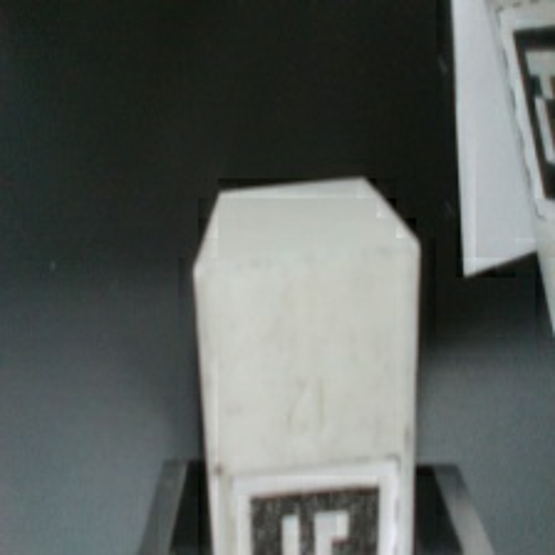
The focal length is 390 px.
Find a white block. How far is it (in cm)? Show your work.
Location: (308, 296)
Edge pixels: (201, 366), (415, 366)
Apparent size = 415 - 201 = 214 px
Physical size ≈ 2.9 cm
Depth = focal length × physical size / apparent size = 390 × 2.9 / 214 = 5.3 cm
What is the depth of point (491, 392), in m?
0.090
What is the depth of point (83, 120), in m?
0.076
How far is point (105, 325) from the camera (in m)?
0.083
